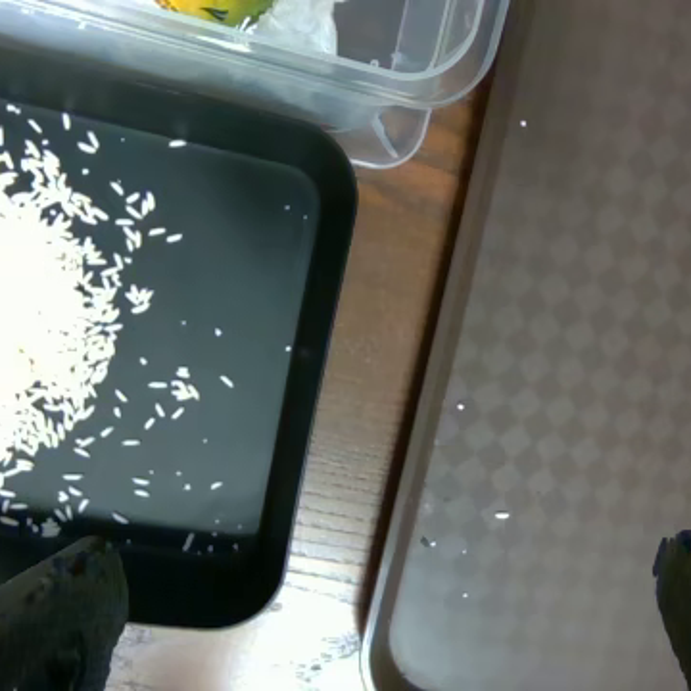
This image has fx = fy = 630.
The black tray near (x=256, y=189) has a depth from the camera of 24.9 centimetres.
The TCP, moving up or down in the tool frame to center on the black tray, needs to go 1.9 centimetres up.
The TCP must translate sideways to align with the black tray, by 5.2 centimetres to the left.
